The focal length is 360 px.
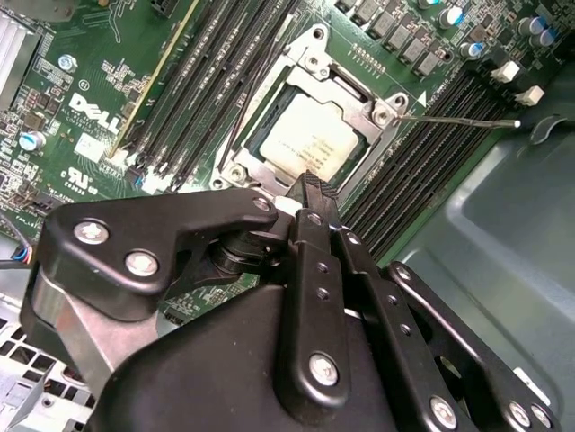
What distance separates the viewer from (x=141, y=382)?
5.3cm

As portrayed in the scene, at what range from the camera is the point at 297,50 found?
0.579 feet

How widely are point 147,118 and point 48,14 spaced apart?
0.188ft

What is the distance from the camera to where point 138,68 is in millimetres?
176

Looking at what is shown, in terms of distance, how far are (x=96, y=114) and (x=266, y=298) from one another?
15.3 centimetres

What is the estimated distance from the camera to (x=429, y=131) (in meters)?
0.199

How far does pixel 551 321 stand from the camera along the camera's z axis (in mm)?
132

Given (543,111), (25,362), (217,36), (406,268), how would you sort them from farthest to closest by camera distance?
(25,362) → (543,111) → (217,36) → (406,268)

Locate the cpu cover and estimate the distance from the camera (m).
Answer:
[358,100], 0.185 m

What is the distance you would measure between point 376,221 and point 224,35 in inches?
5.20

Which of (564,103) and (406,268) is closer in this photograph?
(406,268)

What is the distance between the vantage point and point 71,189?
0.643ft

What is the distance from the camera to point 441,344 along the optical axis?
0.345 ft

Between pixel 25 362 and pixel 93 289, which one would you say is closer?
pixel 93 289

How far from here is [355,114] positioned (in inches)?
7.32

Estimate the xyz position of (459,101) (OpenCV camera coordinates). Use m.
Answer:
(0.094, -0.061, 0.192)

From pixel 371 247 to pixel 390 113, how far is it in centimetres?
8.1

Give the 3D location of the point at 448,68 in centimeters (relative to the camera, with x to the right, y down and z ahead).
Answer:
(8.6, -7.6, 18.7)
